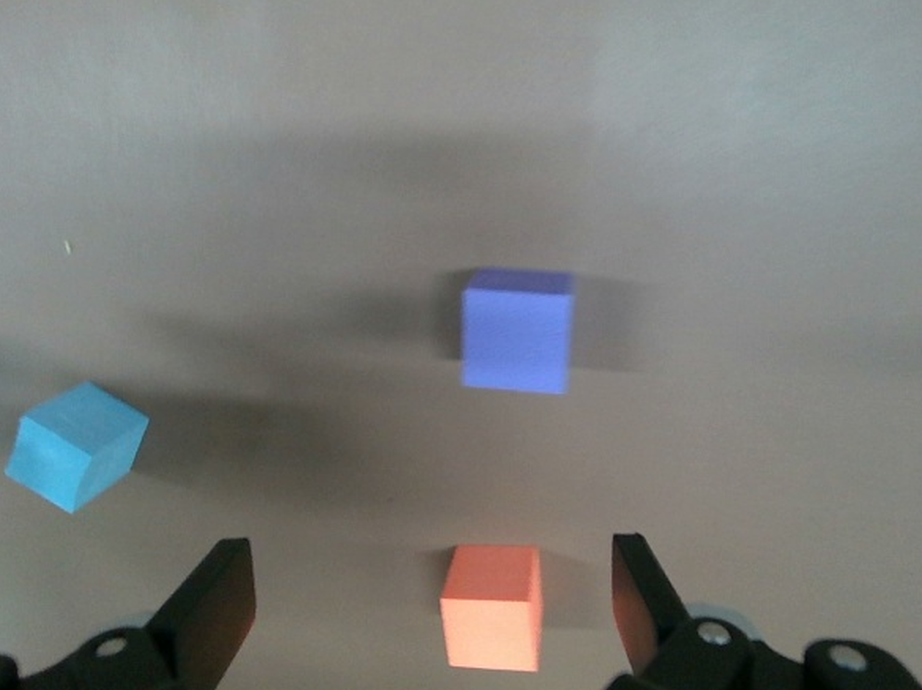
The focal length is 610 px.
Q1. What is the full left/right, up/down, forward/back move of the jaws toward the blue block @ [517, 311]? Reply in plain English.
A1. 3.7 cm to the right, 4.7 cm up and 18.4 cm forward in the gripper frame.

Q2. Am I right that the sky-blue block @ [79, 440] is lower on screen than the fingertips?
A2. No.

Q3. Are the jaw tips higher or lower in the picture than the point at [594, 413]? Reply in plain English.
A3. In the picture, the jaw tips appear lower than the point at [594, 413].

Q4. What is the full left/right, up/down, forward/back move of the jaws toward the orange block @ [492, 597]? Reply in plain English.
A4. 2.6 cm to the right, 15.5 cm down and 23.5 cm forward in the gripper frame.

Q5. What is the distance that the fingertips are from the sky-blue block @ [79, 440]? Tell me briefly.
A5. It's 39.4 cm.

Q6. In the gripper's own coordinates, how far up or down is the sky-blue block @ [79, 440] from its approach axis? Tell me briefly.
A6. It's 5.6 cm down in the gripper's frame.

